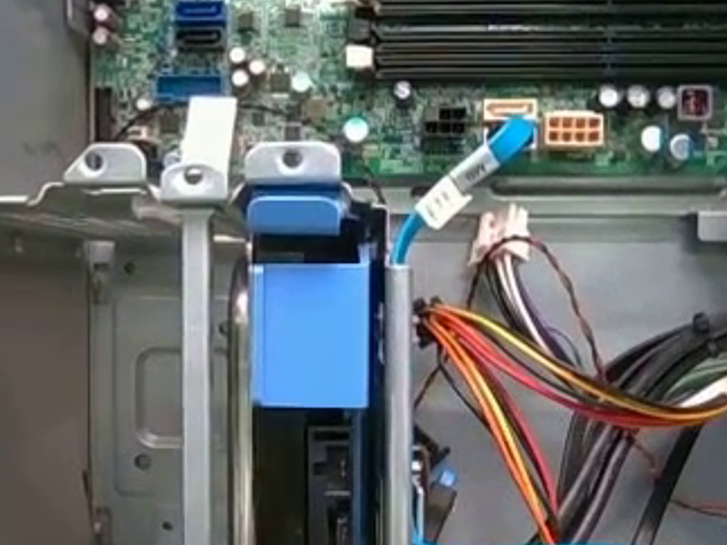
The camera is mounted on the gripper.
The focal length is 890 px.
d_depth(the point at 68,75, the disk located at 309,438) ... 119 mm.
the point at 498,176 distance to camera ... 309 mm.
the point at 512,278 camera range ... 293 mm.
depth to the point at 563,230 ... 313 mm.
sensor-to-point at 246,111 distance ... 301 mm.
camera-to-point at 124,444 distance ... 314 mm.
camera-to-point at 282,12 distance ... 302 mm.
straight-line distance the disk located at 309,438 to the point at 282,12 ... 182 mm.
